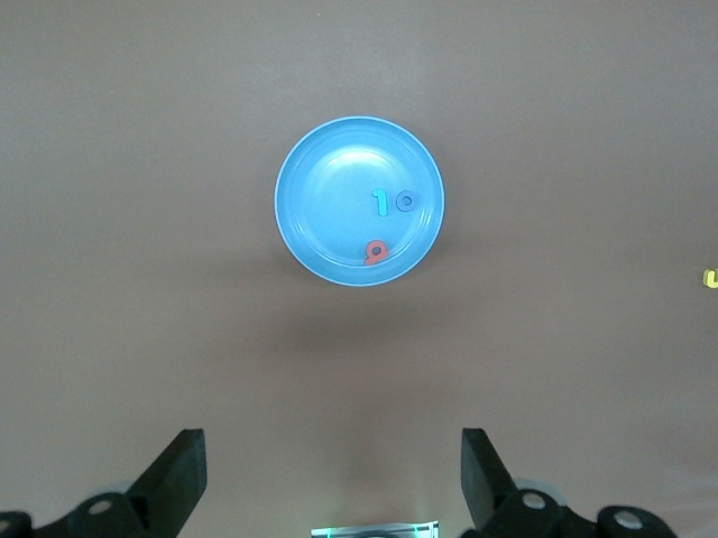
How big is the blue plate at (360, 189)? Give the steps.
Real size ≈ 19.6 cm
Edge pixels: (359, 117), (359, 285)
Apparent size = 285 - 117 = 168 px
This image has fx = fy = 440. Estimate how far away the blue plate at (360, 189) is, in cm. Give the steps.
Distance from the camera = focal length × real size / apparent size = 440 × 19.6 / 168 = 51.3 cm
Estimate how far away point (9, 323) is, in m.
0.558
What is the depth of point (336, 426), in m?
0.609
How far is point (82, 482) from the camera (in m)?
0.621
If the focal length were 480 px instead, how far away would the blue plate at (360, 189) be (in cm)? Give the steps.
Distance from the camera = focal length × real size / apparent size = 480 × 19.6 / 168 = 56.0 cm
